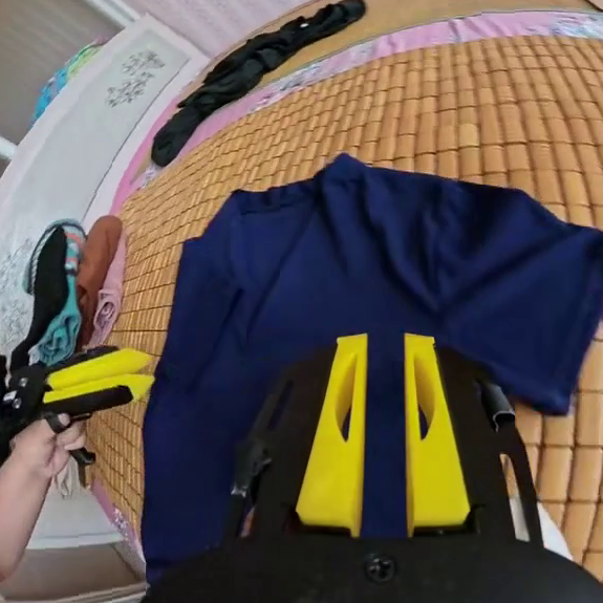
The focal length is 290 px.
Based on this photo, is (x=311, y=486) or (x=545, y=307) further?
(x=545, y=307)

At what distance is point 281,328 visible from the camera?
0.328m

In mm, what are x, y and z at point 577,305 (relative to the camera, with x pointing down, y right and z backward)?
(-3, 207, -157)

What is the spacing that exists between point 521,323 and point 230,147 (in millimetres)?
647

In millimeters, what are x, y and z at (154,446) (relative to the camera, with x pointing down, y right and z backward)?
(216, -247, -417)

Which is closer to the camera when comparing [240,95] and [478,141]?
[478,141]

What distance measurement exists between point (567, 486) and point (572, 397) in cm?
6.8

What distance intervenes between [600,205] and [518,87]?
21.2cm

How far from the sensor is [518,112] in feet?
0.801

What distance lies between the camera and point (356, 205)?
313mm

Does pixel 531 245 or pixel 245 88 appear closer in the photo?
pixel 531 245

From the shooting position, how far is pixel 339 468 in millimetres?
64

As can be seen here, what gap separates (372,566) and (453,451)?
3.5cm

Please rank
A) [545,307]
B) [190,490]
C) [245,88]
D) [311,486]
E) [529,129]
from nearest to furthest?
[311,486]
[545,307]
[529,129]
[190,490]
[245,88]

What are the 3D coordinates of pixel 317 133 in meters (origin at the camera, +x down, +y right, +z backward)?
(-0.268, 0.012, -0.438)

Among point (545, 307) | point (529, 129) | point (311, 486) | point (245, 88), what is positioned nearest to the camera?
point (311, 486)

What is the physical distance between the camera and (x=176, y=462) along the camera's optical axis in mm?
374

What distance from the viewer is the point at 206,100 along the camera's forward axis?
79.1 cm

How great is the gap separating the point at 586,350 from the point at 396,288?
0.174 m

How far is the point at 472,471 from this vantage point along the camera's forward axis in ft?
0.175

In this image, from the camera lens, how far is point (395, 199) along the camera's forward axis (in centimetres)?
28.5

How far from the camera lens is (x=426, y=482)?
0.178 ft

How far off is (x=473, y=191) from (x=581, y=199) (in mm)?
107
